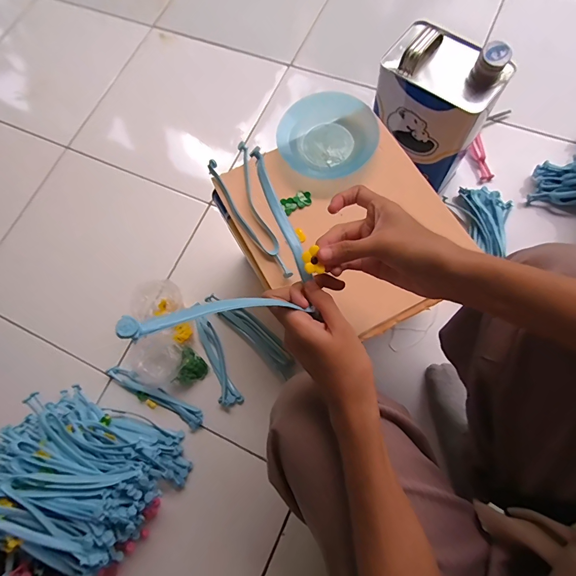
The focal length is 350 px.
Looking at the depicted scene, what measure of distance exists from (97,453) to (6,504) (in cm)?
11.3

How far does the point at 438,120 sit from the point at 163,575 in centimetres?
82.9

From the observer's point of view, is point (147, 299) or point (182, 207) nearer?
point (147, 299)

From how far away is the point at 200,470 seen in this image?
0.608 meters

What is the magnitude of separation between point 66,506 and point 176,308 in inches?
12.51

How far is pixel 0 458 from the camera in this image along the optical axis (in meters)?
0.487

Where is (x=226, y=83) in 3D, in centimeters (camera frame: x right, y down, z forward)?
(-15.8, -52.3, 90.8)

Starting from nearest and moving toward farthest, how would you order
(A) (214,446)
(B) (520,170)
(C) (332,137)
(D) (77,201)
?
(C) (332,137), (A) (214,446), (B) (520,170), (D) (77,201)

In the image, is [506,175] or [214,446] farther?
[506,175]

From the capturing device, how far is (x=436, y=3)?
88.7 cm

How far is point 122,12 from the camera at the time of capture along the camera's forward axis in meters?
0.931

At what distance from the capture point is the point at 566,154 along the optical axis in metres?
0.709

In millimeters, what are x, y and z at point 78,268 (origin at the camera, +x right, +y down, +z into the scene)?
(-498, -45, 845)

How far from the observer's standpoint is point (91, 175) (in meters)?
0.861

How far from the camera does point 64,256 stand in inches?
32.95

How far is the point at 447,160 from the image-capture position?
1.909 ft

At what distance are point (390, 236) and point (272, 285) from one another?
7.32 inches

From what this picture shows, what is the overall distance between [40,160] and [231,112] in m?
0.470

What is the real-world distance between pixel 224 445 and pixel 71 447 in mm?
232

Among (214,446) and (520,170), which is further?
(520,170)

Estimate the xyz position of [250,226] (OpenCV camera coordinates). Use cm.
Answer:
(-4.8, -7.7, 44.8)

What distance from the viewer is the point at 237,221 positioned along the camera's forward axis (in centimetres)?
45.8

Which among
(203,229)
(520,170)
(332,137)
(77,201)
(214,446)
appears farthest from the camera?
(203,229)
